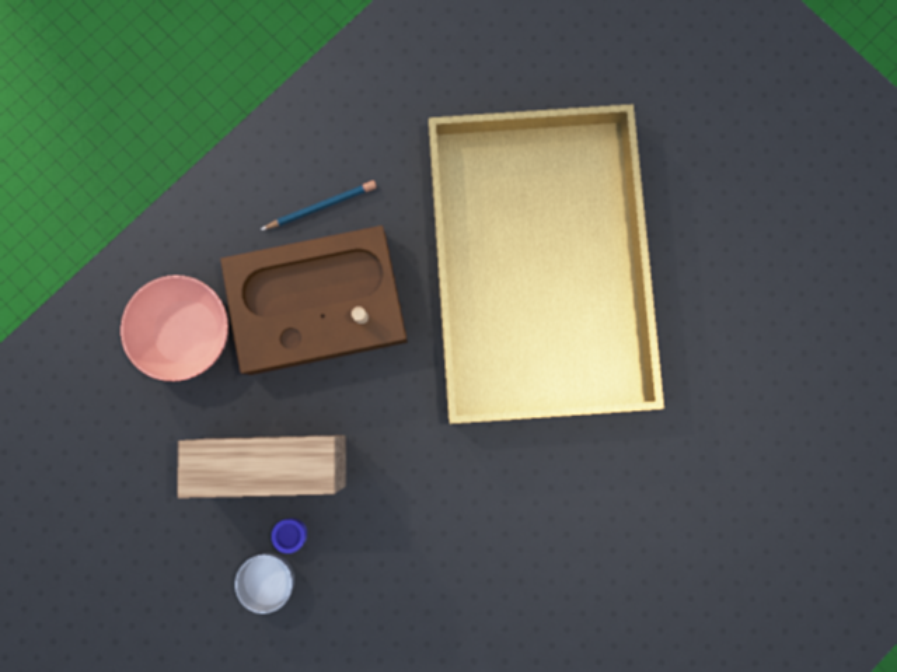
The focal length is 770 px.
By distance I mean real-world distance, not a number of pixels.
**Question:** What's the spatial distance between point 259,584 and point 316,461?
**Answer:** 169 mm

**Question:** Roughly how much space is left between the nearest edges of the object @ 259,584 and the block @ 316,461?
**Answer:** 66 mm

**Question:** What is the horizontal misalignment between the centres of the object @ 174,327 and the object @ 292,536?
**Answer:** 246 mm

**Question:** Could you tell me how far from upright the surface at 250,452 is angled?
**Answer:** 90 deg

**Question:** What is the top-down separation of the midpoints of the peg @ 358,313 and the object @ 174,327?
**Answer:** 195 mm

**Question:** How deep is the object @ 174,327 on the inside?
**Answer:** 35 mm

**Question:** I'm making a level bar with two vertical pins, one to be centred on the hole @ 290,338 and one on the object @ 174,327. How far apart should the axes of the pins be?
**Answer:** 122 mm

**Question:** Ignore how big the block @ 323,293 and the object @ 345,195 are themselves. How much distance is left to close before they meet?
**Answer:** 31 mm

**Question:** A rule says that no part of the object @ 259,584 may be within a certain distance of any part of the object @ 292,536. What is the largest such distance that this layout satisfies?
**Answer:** 6 mm

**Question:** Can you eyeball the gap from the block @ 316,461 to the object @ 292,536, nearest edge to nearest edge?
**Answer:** 31 mm

